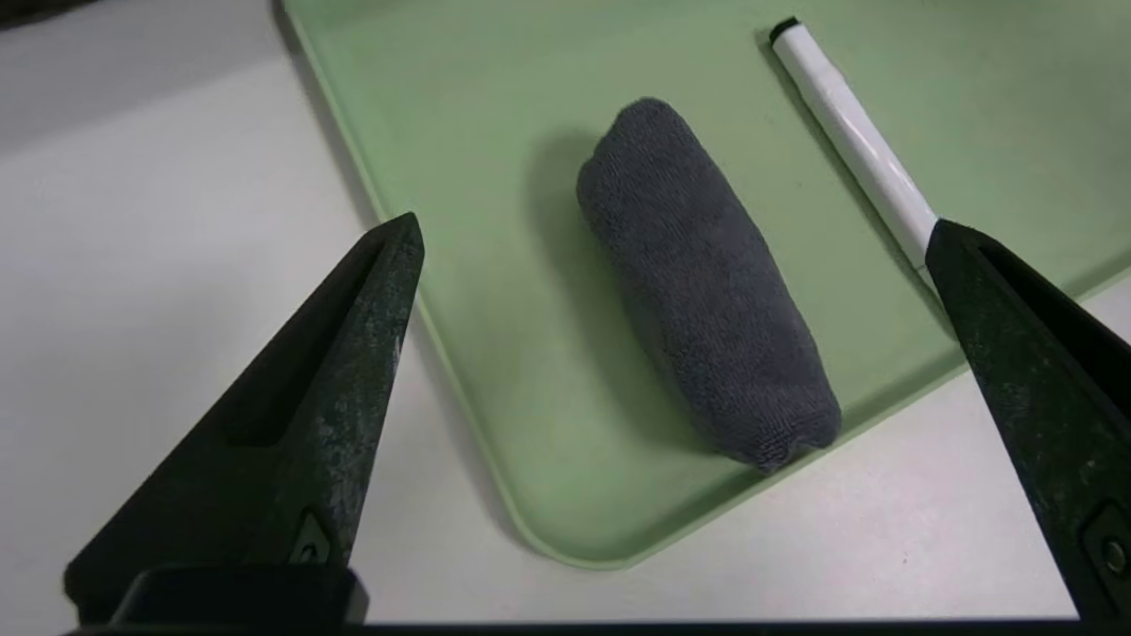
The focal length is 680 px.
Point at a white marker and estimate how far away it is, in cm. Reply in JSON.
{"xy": [821, 83], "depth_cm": 27.9}
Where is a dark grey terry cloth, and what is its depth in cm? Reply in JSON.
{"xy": [719, 323], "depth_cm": 20.5}
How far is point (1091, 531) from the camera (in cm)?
7.9
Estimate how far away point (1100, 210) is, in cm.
30.1
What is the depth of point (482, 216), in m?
0.256
